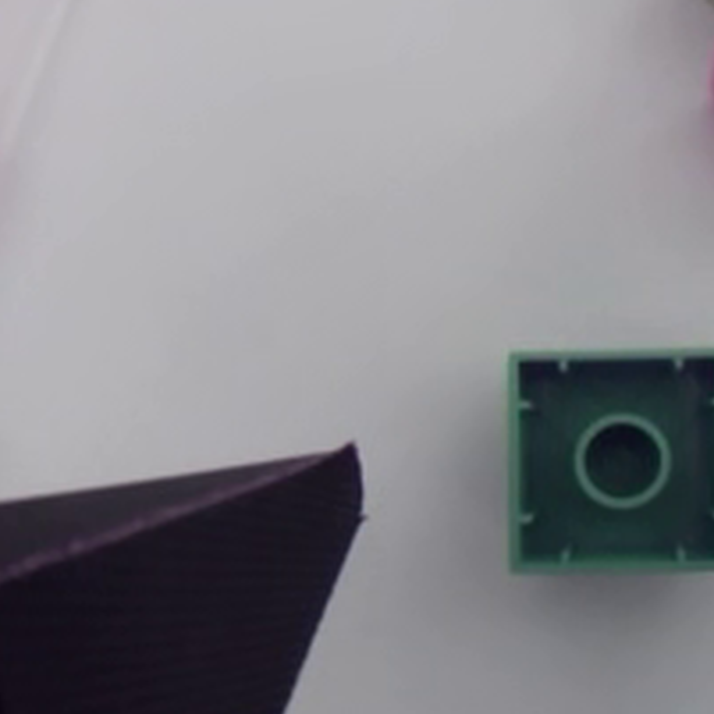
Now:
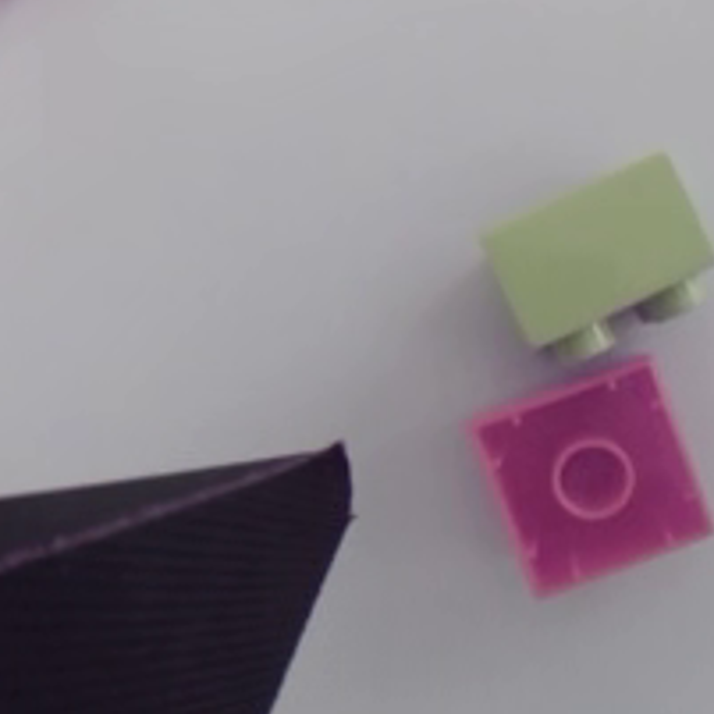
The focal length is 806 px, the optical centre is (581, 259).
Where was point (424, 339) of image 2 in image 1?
[637, 54]
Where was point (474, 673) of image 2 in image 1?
out of view
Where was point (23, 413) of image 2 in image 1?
[188, 273]
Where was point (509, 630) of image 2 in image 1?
out of view
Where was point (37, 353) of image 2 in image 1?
[201, 201]
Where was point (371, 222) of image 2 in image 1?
out of view
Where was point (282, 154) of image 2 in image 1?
out of view
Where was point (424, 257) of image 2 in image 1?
out of view
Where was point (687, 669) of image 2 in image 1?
out of view
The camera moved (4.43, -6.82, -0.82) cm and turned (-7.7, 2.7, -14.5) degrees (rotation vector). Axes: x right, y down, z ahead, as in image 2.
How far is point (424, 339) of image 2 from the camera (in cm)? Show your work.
Same point in image 1: (637, 54)
Lens distortion: small
Corrected for the turn = (637, 54) rotated by (7.7, -2.7, 14.5) degrees = (666, -47)
Shift in y = -47 - 339 = -386 px
Pixels from centre = -47 - 259 = -306 px
Depth = (focal length * move down - pixels from centre * move ahead) / shift = (806 * (-6.82) - (-306) * (-0.82)) / (-386) = (-5496.92 - 250.92) / (-386) = -5747.84 / (-386) = 14.9 cm
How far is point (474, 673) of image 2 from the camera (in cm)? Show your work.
Same point in image 1: out of view, so can't triangulate
Estimated depth ≈ 14.2 cm
